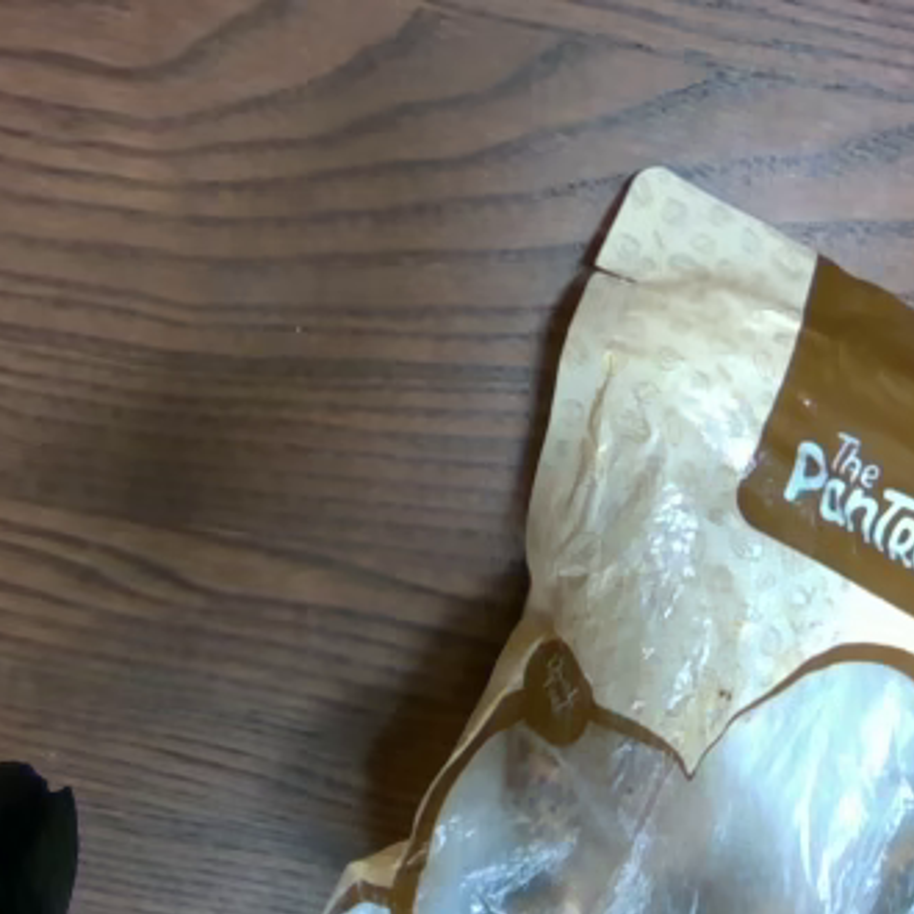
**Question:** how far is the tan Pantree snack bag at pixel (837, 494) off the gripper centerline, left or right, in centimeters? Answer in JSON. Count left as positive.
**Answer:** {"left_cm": -7.1}

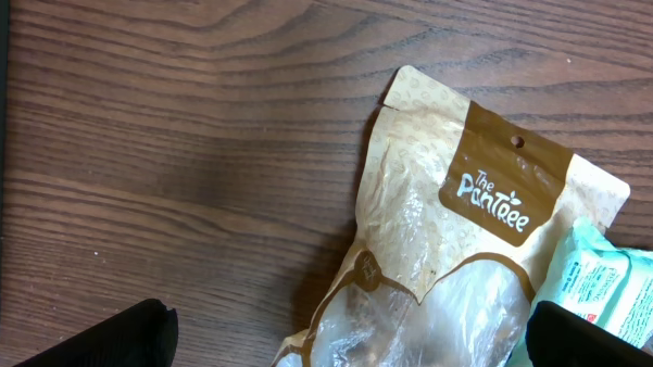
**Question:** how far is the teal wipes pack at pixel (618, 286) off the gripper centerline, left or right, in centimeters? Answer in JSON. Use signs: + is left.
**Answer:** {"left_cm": -14.6}

